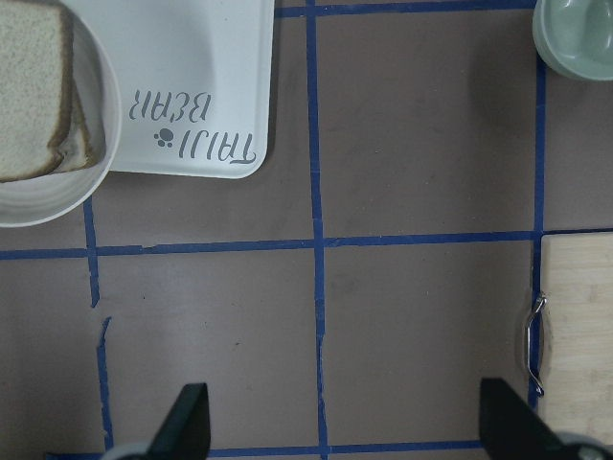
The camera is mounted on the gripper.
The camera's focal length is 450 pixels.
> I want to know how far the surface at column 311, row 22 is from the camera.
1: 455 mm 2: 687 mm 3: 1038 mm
1
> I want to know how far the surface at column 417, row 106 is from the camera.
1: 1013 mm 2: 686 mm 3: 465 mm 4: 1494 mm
3
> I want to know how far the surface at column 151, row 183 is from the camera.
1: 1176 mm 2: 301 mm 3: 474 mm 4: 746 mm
3
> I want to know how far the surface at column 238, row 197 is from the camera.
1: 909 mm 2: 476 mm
2
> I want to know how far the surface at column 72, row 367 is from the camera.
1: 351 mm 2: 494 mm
2
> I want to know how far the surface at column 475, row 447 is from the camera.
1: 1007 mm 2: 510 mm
2
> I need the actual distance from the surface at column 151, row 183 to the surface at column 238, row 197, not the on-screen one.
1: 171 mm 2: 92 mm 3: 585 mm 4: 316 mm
2
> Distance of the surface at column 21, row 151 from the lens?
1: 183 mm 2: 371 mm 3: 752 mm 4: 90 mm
2
